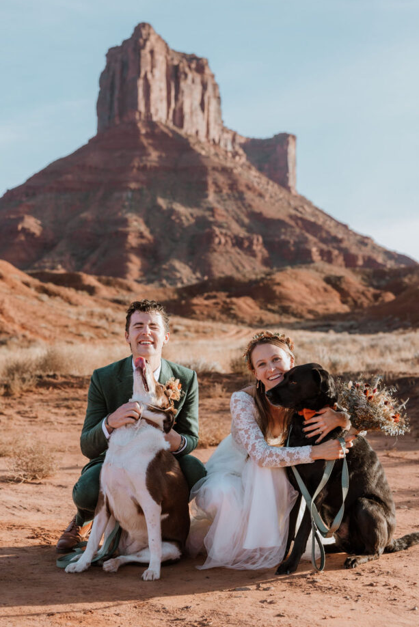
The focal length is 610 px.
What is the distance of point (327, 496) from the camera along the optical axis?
14.1 ft

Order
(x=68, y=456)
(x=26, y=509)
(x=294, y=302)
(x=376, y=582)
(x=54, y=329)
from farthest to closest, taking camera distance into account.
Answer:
1. (x=294, y=302)
2. (x=54, y=329)
3. (x=68, y=456)
4. (x=26, y=509)
5. (x=376, y=582)

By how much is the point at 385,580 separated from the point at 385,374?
380 inches

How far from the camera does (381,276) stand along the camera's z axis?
70.0 m

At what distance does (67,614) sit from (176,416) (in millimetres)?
1533

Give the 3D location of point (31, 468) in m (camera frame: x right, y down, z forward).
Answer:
(-2.15, 1.87, 7.43)

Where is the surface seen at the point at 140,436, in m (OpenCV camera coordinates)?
(-0.45, 0.81, 4.04)

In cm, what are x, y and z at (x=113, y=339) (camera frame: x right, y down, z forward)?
(-423, 113, 2715)

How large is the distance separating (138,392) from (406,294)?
46.2 metres

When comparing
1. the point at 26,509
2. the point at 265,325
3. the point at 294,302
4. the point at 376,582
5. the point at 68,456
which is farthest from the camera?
the point at 294,302

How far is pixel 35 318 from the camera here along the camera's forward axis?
28.1m

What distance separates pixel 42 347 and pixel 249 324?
2756cm

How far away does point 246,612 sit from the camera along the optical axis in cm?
347

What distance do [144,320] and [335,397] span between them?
1415 mm

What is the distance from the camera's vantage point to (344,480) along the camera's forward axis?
4137 millimetres

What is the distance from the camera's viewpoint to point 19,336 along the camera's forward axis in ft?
78.3

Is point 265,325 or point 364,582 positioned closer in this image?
point 364,582

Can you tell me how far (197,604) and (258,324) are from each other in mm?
43838

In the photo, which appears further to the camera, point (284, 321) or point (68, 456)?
point (284, 321)

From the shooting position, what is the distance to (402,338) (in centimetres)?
2696

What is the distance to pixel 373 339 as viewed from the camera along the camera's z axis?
2850 centimetres

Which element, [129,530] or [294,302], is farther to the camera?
[294,302]

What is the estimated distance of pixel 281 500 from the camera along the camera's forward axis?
14.4ft
